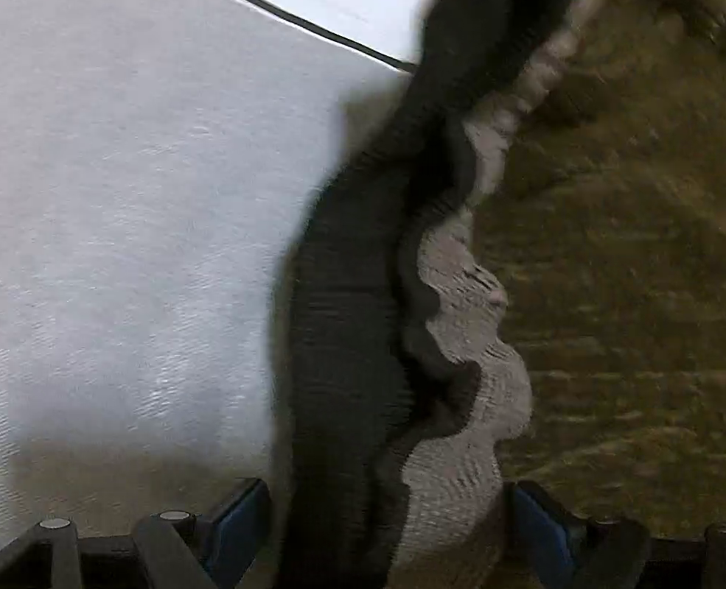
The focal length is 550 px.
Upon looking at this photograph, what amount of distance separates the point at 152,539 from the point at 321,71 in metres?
0.212

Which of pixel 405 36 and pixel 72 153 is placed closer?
pixel 72 153

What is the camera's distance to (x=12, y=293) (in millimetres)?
181

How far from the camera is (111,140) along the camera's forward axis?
0.209 metres

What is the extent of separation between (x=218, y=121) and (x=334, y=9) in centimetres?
9.1

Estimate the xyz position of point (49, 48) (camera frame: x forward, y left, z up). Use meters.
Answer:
(0.215, 0.152, 0.123)

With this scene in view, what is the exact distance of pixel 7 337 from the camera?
176 mm

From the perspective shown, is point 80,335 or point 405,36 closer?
point 80,335

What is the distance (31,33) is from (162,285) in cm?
16.1

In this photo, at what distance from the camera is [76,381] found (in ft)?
0.582

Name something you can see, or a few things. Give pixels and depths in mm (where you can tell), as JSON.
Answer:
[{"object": "grey sheet", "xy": [4, 198], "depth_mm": 192}, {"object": "brown corduroy pants", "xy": [704, 308]}]

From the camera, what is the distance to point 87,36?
22.1 centimetres

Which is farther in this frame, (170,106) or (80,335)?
(170,106)

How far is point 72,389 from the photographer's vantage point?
0.176 meters

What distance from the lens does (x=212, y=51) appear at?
0.759 ft

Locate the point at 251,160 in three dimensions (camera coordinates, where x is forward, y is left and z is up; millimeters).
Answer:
(218, 46, 56)

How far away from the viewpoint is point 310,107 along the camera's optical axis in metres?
0.231

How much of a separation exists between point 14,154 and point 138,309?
0.097 metres
